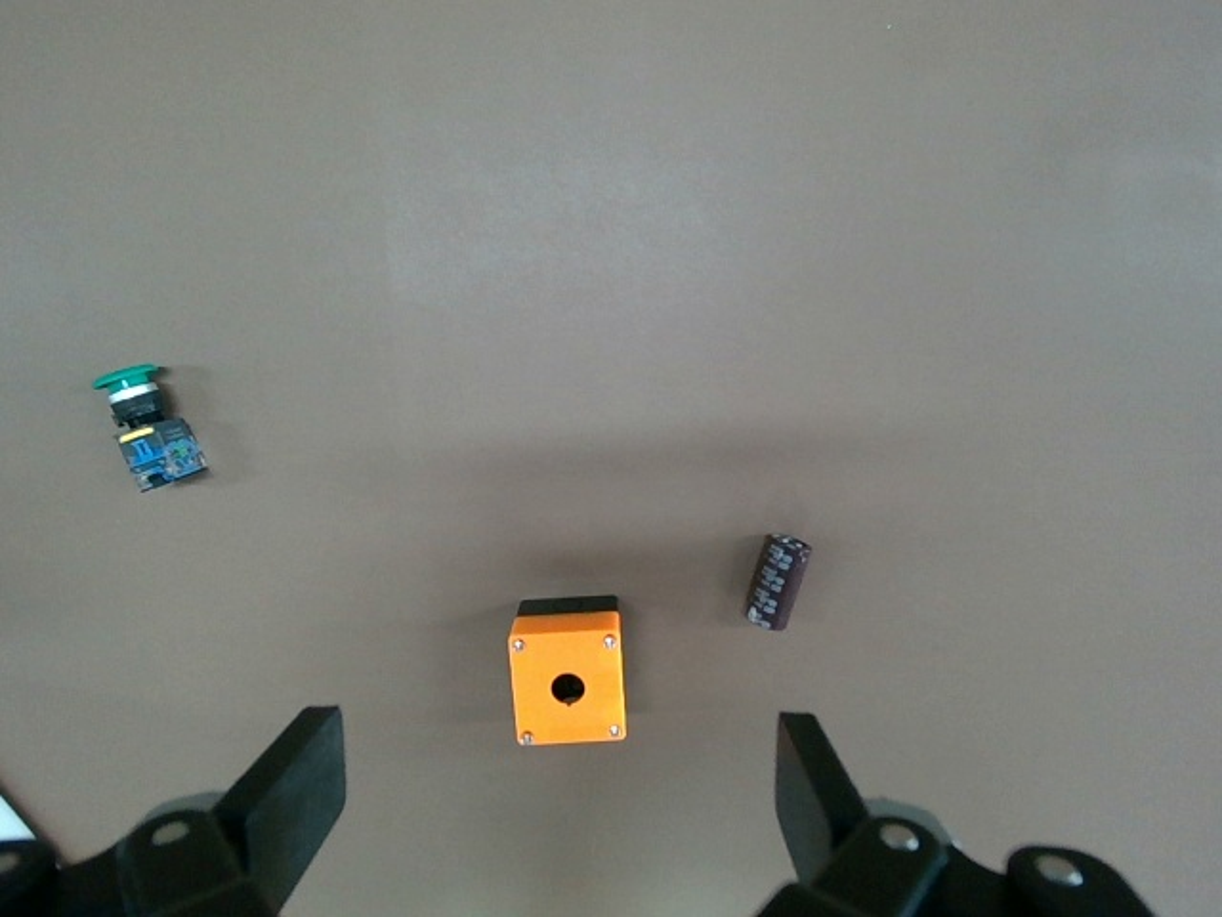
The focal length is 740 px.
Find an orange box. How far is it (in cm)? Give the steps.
Pixel: (566, 648)
Endpoints: (562, 600), (570, 741)
Apparent span = sqrt((570 - 562)^2 + (741 - 600)^2) = 141 px
Actual span: about 9.4 cm
Distance from the camera = focal length * actual span / apparent span = 740 * 9.4 / 141 = 49.3 cm
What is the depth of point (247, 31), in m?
0.456
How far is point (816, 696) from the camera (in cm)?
55.3
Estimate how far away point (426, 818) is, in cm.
56.9
